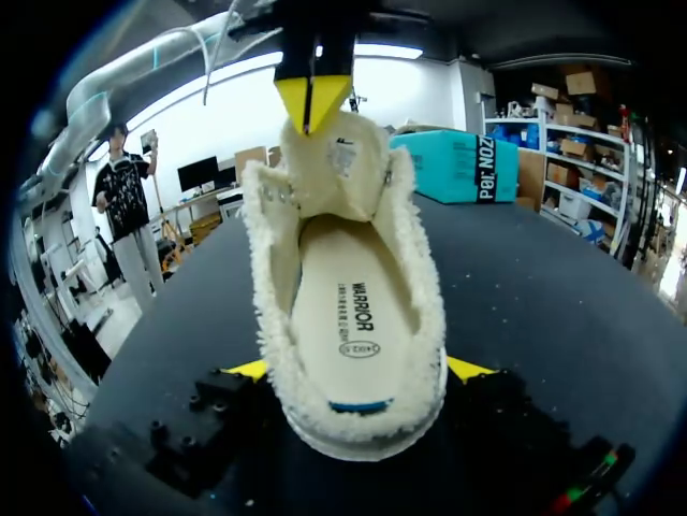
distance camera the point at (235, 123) The depth of the point at (235, 123) is 2328 mm.
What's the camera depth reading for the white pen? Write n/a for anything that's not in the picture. n/a
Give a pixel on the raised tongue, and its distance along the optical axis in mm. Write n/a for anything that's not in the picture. (327, 160), 123 mm
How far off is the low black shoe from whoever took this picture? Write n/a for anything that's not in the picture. n/a
